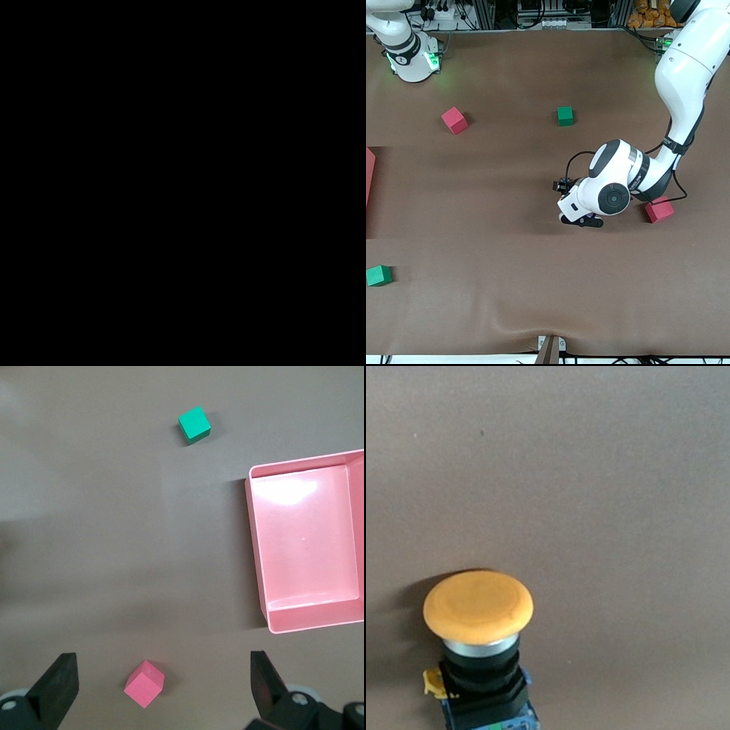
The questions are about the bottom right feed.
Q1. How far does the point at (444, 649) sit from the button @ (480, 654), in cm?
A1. 1.5 centimetres.

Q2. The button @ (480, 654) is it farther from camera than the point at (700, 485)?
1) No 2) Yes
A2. 1

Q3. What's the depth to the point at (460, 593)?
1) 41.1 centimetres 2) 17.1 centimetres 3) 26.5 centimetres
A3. 2

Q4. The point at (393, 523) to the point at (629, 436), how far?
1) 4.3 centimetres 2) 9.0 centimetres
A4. 2

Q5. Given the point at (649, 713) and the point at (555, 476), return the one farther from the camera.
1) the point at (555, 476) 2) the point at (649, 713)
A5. 2

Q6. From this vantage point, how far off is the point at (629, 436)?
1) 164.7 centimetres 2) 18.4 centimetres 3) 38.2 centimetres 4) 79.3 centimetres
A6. 2

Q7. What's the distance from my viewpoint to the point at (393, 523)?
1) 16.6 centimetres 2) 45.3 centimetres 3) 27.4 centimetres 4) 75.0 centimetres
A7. 1

